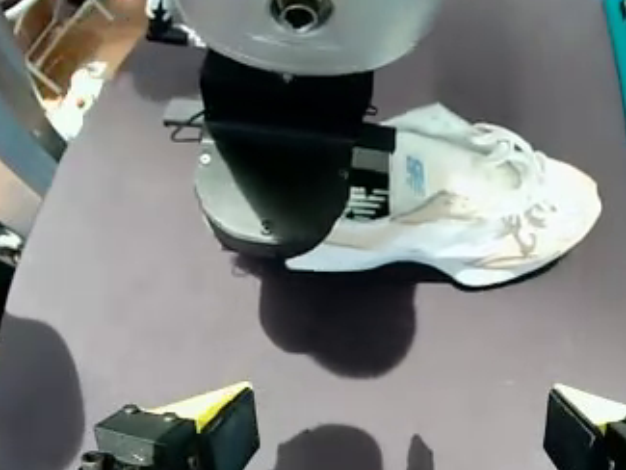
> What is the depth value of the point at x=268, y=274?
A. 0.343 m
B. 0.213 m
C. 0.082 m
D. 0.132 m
A. 0.343 m
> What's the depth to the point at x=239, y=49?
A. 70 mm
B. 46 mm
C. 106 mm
C. 106 mm
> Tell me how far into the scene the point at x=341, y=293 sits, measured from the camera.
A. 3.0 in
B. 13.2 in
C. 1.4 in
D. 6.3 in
B. 13.2 in
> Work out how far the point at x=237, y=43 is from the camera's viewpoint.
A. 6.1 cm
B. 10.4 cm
B. 10.4 cm
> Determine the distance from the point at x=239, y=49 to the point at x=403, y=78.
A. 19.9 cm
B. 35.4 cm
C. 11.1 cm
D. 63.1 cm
B. 35.4 cm
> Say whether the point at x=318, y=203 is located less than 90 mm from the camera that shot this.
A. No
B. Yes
A. No
